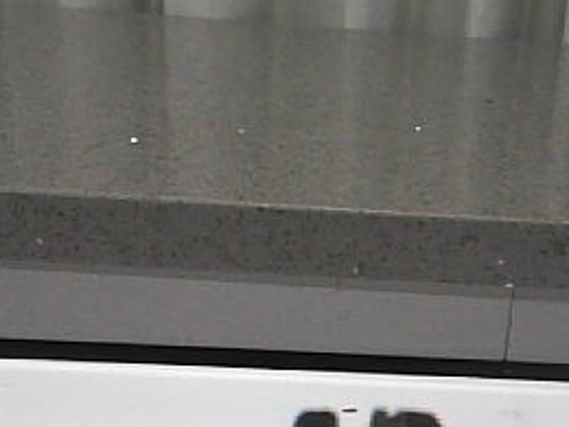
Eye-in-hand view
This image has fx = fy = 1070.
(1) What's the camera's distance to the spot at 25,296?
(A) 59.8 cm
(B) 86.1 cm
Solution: (A)
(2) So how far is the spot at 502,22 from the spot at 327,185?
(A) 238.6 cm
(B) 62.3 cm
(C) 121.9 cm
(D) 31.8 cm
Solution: (B)
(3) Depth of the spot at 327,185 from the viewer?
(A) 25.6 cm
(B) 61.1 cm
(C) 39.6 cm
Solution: (B)
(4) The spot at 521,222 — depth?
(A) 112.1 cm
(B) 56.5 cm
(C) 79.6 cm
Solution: (B)
